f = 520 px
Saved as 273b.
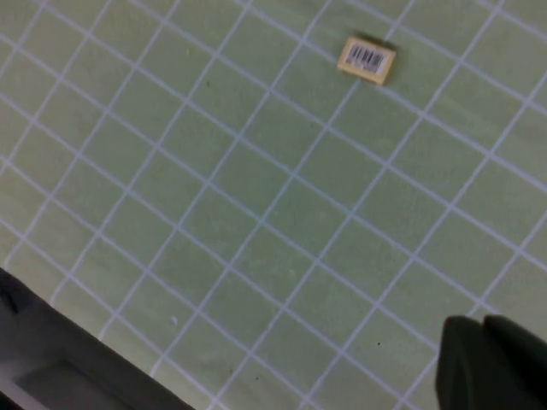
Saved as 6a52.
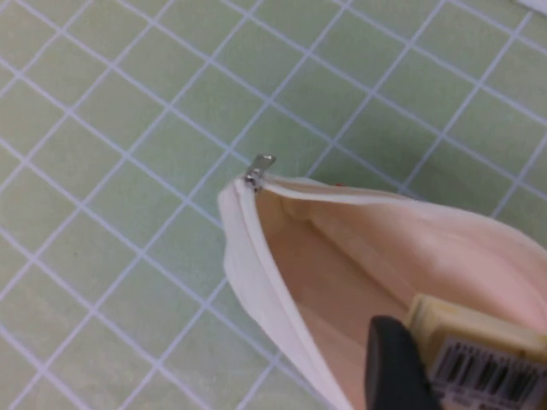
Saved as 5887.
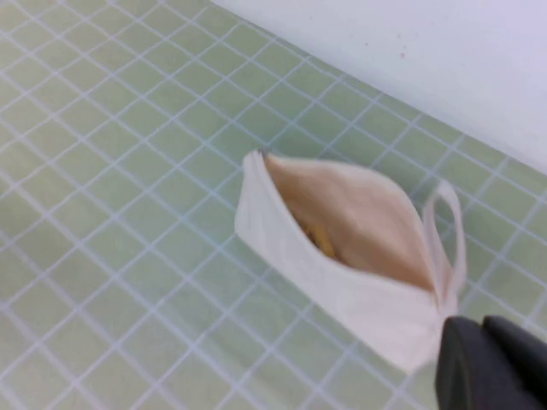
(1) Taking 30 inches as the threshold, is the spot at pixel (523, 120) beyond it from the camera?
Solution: No
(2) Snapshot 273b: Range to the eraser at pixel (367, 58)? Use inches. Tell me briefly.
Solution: I'd say 13.8 inches.
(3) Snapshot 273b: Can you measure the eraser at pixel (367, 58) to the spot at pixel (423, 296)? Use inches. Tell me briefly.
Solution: I'd say 6.5 inches.
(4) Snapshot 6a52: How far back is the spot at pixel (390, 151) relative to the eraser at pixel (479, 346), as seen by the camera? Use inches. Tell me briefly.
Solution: The spot at pixel (390, 151) is 7.8 inches farther back.
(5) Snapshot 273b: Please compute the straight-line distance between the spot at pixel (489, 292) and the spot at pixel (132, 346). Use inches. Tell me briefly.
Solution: About 10.1 inches.
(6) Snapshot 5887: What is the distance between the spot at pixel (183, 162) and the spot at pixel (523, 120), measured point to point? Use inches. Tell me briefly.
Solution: 13.5 inches or so.
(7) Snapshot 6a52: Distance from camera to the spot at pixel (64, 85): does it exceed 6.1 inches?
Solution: Yes
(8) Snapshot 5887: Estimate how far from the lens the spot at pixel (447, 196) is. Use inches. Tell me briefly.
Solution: It's roughly 20.4 inches from the lens.
